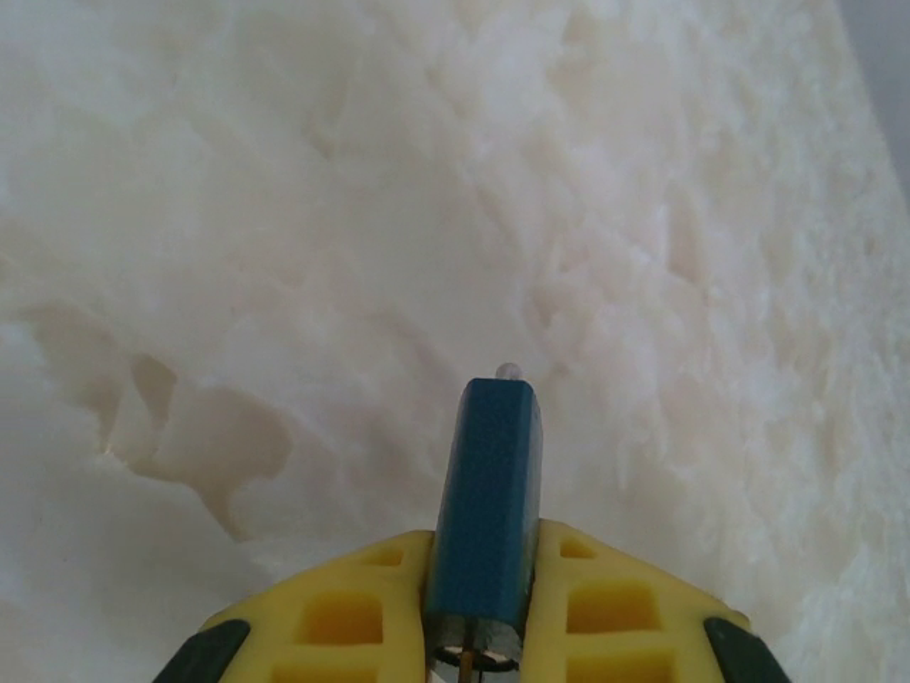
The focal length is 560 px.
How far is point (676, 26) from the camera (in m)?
0.24
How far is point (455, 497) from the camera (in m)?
0.07
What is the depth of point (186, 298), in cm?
12.2
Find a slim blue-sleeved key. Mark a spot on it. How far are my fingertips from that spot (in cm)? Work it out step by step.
Where the fingertips would meet: pixel (459, 559), depth ≈ 9.3 cm
Slim blue-sleeved key: pixel (491, 470), depth ≈ 7.7 cm
Forward = object depth − fingertip depth = 7.7 − 9.3 = -1.6 cm
Right of the fingertips ≈ 0.4 cm
Down from the fingertips ≈ -1.8 cm
Straight-line distance = √(forward² + right² + down²) = √((-1.6)² + 0.4² + (-1.8)²) = 2.4 cm
